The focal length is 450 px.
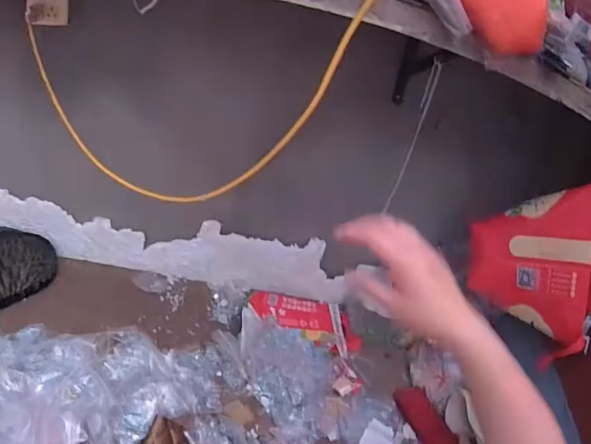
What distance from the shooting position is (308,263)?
1.132 m

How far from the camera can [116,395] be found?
0.763 m

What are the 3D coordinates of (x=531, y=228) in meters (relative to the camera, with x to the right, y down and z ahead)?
(0.486, 0.000, 0.812)

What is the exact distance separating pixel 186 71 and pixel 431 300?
2.073 ft

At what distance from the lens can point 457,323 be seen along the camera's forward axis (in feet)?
1.267

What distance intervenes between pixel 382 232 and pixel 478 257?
1.846ft

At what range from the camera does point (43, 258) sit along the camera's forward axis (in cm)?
93.3

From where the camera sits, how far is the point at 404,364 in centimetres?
109.8

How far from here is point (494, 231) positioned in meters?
0.863

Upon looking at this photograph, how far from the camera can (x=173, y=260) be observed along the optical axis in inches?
43.45

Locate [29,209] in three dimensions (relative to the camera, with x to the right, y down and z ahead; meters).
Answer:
(-0.643, -0.041, 0.955)

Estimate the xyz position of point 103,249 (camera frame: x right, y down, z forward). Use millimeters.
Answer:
(-477, 66, 1046)

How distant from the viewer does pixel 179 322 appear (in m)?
0.991

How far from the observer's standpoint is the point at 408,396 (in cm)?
100.8

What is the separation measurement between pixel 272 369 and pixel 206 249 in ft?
1.120

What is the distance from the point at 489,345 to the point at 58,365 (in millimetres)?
773
